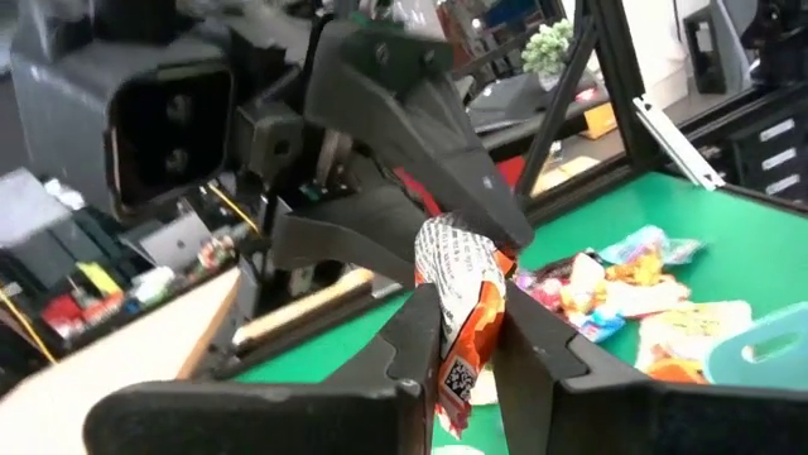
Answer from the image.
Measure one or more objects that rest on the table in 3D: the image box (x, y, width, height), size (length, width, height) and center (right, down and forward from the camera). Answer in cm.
- colorful snack bag: [601, 278, 90, 40]; [6.7, 2.8, 2.8]; [21.8, 6.7, 36.2] cm

